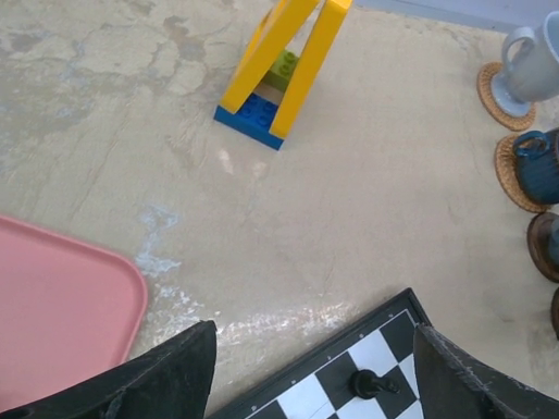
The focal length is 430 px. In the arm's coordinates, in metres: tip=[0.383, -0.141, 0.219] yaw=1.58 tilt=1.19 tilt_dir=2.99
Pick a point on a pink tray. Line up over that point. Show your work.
Pink tray: pixel (63, 299)
Spot straight below the gripper: (223, 371)
Offset right in the image ≈ -0.114 m
Offset up in the image ≈ 0.044 m
Image right, in the arm's axes = (cos(yaw), sin(yaw)) = (cos(1.58), sin(1.58)) = (-0.009, 1.000)
Image up, in the arm's axes = (-sin(yaw), cos(yaw)) = (-1.000, -0.009)
Move = offset right × image right + offset up × image up = -0.114 × (-0.009, 1.000) + 0.044 × (-1.000, -0.009) = (-0.043, -0.114) m
Target = tip + move = (0.383, -0.141) + (-0.043, -0.114) = (0.340, -0.255) m
Length of the move = √((-0.043)² + (-0.114)²) = 0.122 m
Lined up already (within 0.02 m)? 0.122 ≥ 0.02, so no
